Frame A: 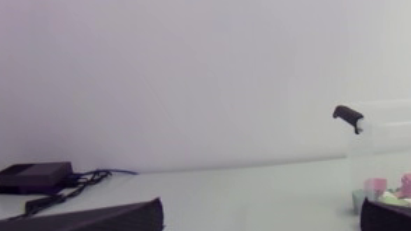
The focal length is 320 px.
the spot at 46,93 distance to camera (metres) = 0.854
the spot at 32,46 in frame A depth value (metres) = 0.837
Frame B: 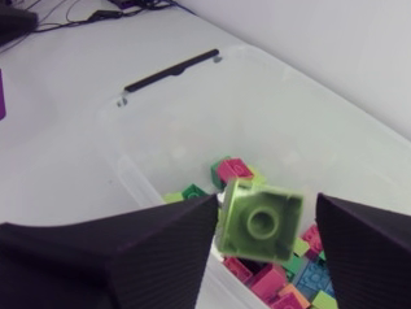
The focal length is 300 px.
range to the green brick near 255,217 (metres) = 0.123
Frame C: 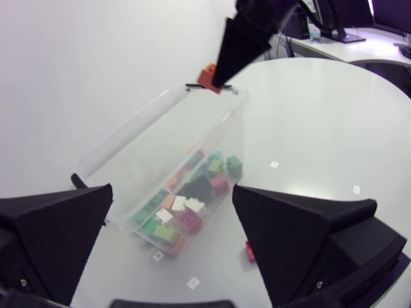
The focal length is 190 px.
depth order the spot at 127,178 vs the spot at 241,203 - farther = spot at 127,178
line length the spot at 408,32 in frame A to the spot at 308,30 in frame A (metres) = 0.279
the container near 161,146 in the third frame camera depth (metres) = 0.399
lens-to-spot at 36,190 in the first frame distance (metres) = 0.746
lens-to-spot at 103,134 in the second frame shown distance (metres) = 0.224
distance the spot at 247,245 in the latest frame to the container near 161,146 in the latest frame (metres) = 0.255
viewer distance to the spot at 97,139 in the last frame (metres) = 0.540
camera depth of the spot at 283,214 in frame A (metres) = 0.516
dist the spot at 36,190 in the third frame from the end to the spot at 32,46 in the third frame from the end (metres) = 0.411
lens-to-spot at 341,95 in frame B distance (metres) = 0.531
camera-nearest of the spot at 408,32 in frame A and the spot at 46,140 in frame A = spot at 408,32 in frame A
